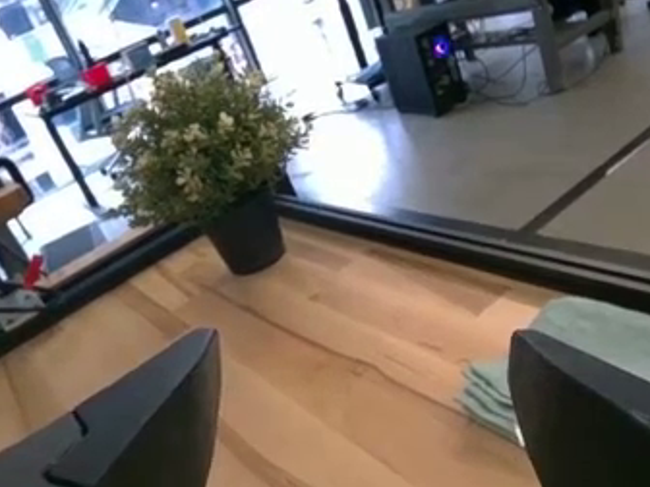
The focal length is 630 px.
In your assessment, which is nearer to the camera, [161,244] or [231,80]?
[231,80]

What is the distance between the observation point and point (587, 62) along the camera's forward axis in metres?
3.094

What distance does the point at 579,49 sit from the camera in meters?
3.294

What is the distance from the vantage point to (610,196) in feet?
6.518

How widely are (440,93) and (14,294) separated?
106.65 inches

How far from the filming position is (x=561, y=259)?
1.538 ft

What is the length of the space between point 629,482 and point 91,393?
1.779 feet

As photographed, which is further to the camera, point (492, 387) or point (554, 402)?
point (492, 387)

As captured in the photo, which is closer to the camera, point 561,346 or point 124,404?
point 124,404

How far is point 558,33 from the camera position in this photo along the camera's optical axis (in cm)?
284.8

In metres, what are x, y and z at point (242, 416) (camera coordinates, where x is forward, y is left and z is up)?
(0.451, 0.059, -0.125)

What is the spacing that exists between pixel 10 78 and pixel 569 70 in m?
3.041

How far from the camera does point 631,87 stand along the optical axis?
2663 mm

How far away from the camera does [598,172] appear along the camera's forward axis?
2.123 metres

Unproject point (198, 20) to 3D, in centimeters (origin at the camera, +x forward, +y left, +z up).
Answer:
(369.5, 74.3, 131.0)

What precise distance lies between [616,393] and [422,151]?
2803 millimetres

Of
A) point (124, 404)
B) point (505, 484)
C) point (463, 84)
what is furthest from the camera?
point (463, 84)

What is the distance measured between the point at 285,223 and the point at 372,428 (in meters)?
0.366

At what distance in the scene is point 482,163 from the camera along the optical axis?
249.4 cm

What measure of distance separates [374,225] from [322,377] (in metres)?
0.205

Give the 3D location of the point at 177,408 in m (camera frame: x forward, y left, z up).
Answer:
(0.078, 0.019, -0.021)

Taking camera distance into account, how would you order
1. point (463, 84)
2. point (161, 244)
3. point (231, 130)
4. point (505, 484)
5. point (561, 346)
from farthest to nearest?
point (463, 84), point (161, 244), point (231, 130), point (505, 484), point (561, 346)

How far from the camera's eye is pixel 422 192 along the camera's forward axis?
2.444m
